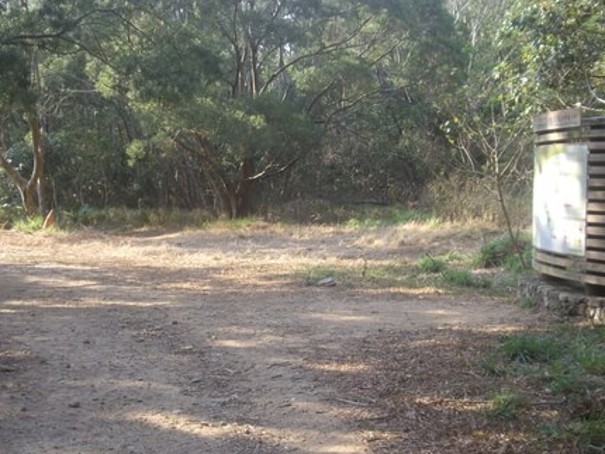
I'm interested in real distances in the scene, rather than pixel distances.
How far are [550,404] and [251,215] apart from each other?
18.6m

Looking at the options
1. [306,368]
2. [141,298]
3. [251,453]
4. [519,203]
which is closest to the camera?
[251,453]

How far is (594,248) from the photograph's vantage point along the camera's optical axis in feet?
27.3

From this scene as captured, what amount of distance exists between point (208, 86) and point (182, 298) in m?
9.28

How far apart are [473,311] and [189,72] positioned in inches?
305

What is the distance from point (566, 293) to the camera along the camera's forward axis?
8.64 metres

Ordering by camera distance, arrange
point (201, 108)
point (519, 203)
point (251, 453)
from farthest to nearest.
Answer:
point (201, 108) > point (519, 203) > point (251, 453)

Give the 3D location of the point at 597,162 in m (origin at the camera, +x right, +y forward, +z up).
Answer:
(3.07, 8.10, 0.67)

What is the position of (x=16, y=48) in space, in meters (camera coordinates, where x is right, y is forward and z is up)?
(-4.97, 13.51, 3.10)

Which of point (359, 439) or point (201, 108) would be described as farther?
point (201, 108)

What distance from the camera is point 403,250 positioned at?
15.4m

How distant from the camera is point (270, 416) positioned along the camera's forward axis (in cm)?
558

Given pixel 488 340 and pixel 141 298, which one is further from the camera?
pixel 141 298

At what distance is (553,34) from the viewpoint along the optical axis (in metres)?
9.76

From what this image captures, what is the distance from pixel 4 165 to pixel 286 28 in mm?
9679

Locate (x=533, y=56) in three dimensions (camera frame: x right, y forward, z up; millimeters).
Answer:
(2938, 9891, 2160)

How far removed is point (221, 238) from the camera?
19.2 metres

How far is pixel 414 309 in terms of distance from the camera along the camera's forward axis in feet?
31.2

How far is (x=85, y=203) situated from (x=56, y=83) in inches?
177

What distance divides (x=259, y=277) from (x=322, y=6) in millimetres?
11175

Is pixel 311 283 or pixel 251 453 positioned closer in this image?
pixel 251 453

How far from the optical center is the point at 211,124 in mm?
19851

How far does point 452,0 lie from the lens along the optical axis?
30228 millimetres
